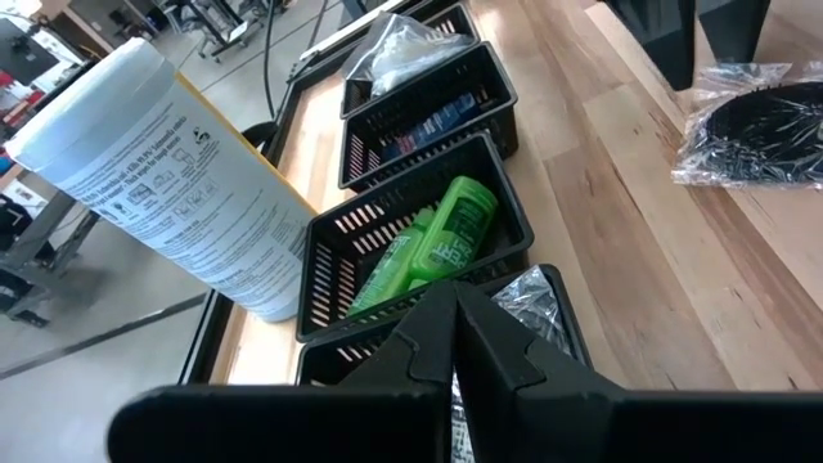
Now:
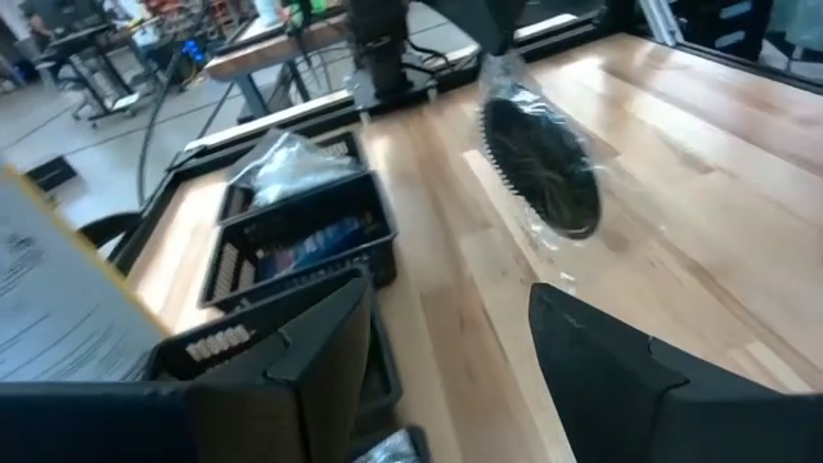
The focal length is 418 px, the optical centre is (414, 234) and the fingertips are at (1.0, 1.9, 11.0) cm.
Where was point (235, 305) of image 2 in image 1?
[368, 184]
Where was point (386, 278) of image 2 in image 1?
[508, 149]
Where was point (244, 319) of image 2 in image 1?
[377, 195]
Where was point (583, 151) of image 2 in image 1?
out of view
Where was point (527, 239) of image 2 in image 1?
[665, 90]
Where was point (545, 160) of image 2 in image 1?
out of view
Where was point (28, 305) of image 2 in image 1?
[218, 186]
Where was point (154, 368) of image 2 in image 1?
[312, 242]
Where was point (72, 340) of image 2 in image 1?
[252, 214]
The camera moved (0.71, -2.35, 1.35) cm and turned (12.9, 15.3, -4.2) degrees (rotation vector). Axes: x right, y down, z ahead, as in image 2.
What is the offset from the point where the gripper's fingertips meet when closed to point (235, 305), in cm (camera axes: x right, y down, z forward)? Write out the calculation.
Same point in image 1: (368, 184)
Lens distortion: small
Without the rotation = (368, 184) rotated by (-12.9, -15.3, 4.2) degrees = (249, 271)
Disparity in y = 271 - 305 = -34 px
Pixels from centre = 271 - 234 = 37 px
Depth = (focal length × move down - pixels from centre × move ahead) / disparity = (418 × (-2.35) - 37 × 1.35) / (-34) = (-982.3 - 49.95) / (-34) = -1032.25 / (-34) = 30.4 cm
Right of the camera = (x - centre x) × depth / focal length = (235 - 414) × 30.4 / 418 = -13.0 cm
Down from the camera = (y - centre y) × depth / focal length = (305 - 234) × 30.4 / 418 = 5.2 cm
Offset = (right, down, depth) - fingertips = (-13.0, 5.2, 30.4) - (1.0, 1.9, 11.0) = (-14.0, 3.3, 19.4) cm
Between the fingers? no
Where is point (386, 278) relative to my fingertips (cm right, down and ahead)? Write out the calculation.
Same point in image 1: (508, 149)
Lens distortion: small
Without the rotation = (508, 149) rotated by (-12.9, -15.3, 4.2) degrees = (396, 248)
Disparity in y = 248 - 278 = -30 px
Pixels from centre = 248 - 234 = 14 px
Depth = (focal length × move down - pixels from centre × move ahead) / disparity = (418 × (-2.35) - 14 × 1.35) / (-30) = (-982.3 - 18.9) / (-30) = -1001.2 / (-30) = 33.4 cm
Right of the camera = (x - centre x) × depth / focal length = (386 - 414) × 33.4 / 418 = -2.2 cm
Down from the camera = (y - centre y) × depth / focal length = (278 - 234) × 33.4 / 418 = 3.5 cm
Offset = (right, down, depth) - fingertips = (-2.2, 3.5, 33.4) - (1.0, 1.9, 11.0) = (-3.2, 1.6, 22.4) cm
Between the fingers? no
